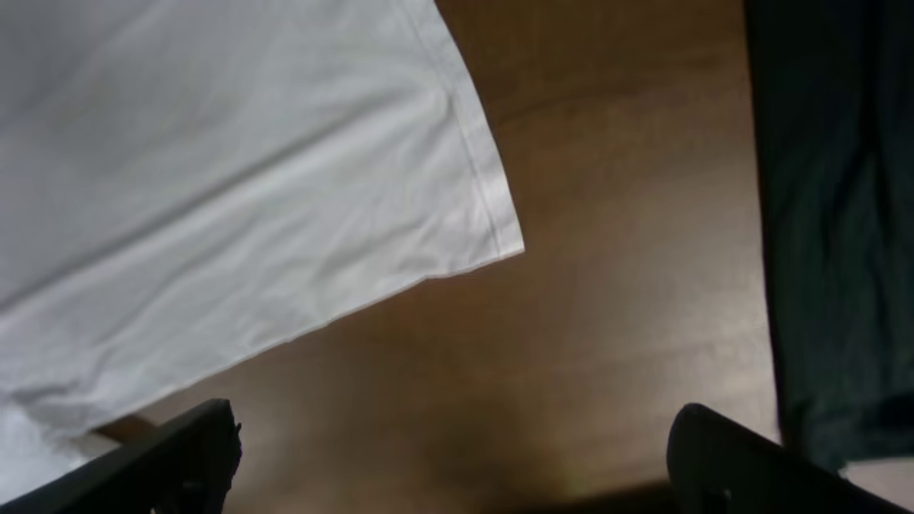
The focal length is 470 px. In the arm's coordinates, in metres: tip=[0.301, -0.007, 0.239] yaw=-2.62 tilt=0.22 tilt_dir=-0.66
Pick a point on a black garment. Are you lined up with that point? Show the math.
Black garment: pixel (830, 44)
Where the gripper would land: (483, 225)
Offset right in the image ≈ 0.216 m
Offset up in the image ≈ 0.118 m
Image right, in the arm's axes = (cos(yaw), sin(yaw)) = (cos(-2.62), sin(-2.62)) = (-0.867, -0.498)
Image up, in the arm's axes = (-sin(yaw), cos(yaw)) = (0.498, -0.867)
Move = offset right * image right + offset up * image up = 0.216 * (-0.867, -0.498) + 0.118 * (0.498, -0.867) = (-0.129, -0.210) m
Goal = tip + move = (0.301, -0.007) + (-0.129, -0.210) = (0.172, -0.217) m
Length of the move = sqrt((-0.129)^2 + (-0.210)^2) = 0.246 m
Lined up (within 0.02 m)? 0.246 >= 0.02, so no
